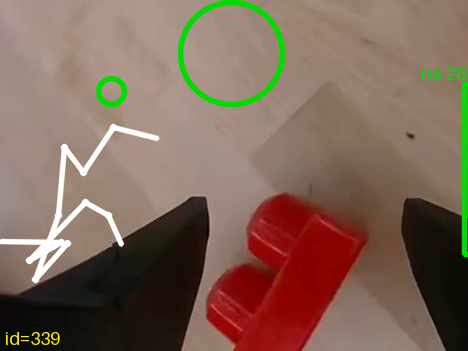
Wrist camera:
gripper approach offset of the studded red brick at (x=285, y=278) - 0.012 metres
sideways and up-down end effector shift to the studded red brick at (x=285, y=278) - left by 0.007 metres, down by 0.030 metres
